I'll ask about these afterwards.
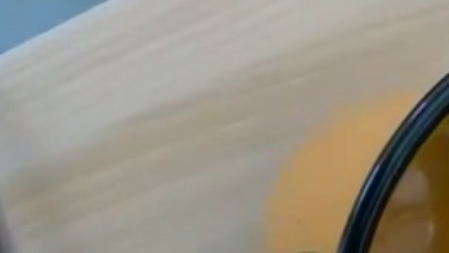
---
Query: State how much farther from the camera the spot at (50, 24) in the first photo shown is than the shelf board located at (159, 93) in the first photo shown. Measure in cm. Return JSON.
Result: {"estimate_cm": 114.2}
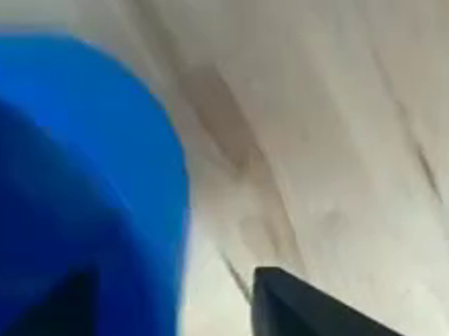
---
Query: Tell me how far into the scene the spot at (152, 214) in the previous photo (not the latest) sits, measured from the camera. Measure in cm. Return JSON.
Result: {"estimate_cm": 22.0}
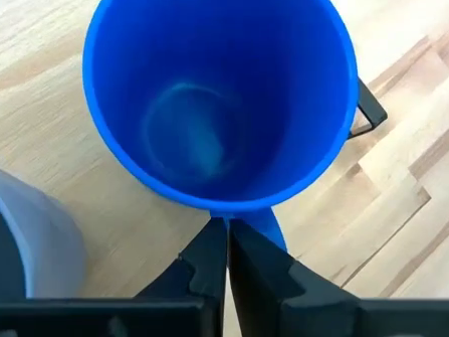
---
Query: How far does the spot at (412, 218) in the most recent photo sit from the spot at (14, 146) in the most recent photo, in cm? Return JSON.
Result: {"estimate_cm": 39.4}
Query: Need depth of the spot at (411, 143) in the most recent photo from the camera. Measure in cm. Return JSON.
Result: {"estimate_cm": 39.3}
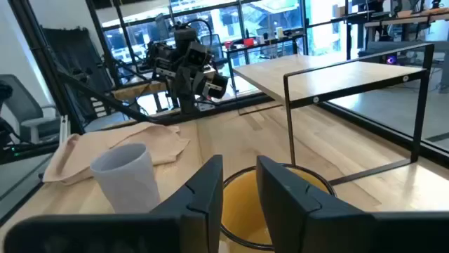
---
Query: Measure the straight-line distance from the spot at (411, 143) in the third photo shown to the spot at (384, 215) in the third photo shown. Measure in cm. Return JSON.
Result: {"estimate_cm": 9.1}
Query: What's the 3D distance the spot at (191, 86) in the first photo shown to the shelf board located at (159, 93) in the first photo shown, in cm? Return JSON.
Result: {"estimate_cm": 1.4}
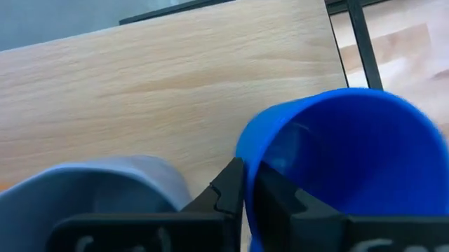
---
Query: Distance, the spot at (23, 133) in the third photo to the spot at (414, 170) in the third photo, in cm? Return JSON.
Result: {"estimate_cm": 39.4}
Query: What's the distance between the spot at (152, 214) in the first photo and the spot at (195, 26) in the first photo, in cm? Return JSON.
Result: {"estimate_cm": 7.7}
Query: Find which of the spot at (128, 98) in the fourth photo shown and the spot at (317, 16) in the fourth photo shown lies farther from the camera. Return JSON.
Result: {"estimate": "spot at (317, 16) in the fourth photo shown"}
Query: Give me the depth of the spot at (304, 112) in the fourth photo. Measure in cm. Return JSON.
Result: {"estimate_cm": 63.5}
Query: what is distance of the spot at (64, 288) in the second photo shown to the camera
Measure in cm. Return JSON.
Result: {"estimate_cm": 9.1}
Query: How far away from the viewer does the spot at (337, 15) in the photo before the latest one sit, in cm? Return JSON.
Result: {"estimate_cm": 372.9}
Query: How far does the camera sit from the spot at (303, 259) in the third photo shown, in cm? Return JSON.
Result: {"estimate_cm": 34.8}
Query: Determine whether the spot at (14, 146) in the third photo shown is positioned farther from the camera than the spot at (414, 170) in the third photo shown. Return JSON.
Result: {"estimate": false}
